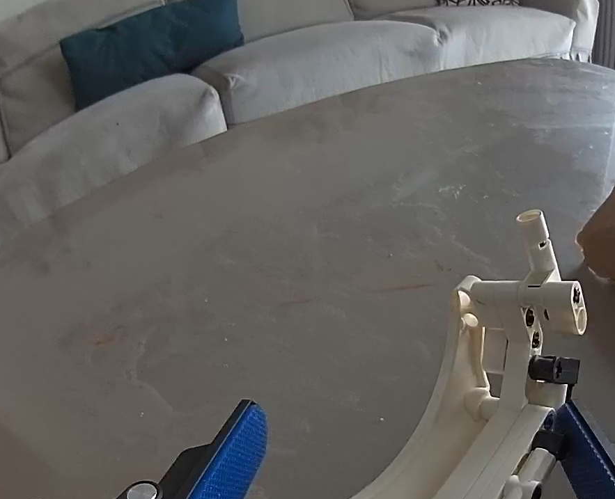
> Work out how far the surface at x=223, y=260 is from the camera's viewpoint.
The surface at x=223, y=260 sits about 31.6 cm away.
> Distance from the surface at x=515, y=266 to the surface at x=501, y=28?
I'd say 149.3 cm.
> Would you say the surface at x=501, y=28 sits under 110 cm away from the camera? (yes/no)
No.
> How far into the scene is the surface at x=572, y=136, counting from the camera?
The camera is 37.7 cm from the surface at x=572, y=136.
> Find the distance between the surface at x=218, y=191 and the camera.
41.9 cm, roughly.
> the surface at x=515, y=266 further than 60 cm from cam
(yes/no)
No.
